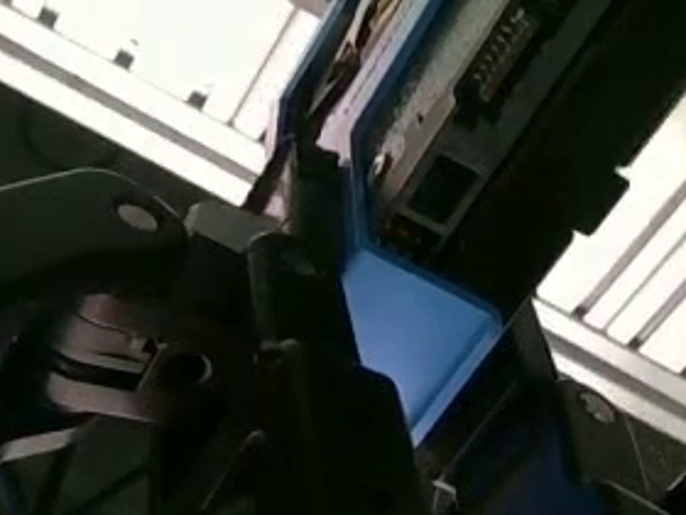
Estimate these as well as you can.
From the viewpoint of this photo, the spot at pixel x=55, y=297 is 9.6 cm away.
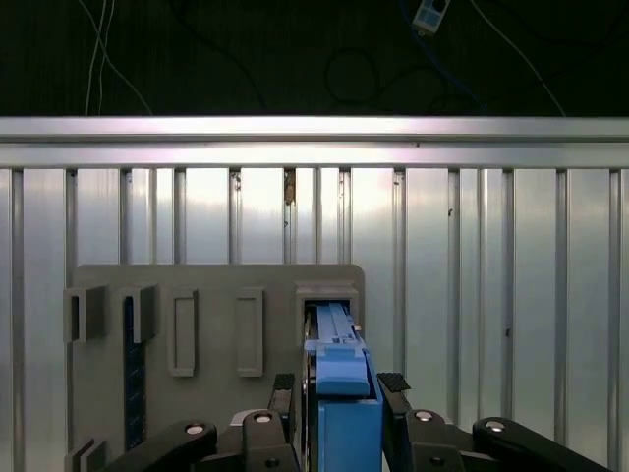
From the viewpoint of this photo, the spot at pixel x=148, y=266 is 27.6 cm away.
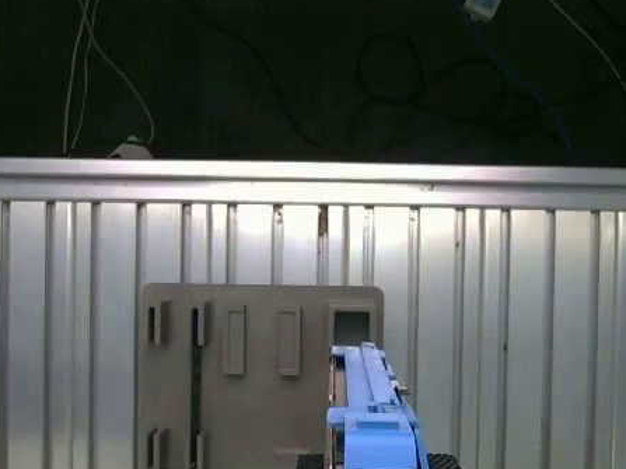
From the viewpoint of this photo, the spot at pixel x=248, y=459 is 47.1 cm away.
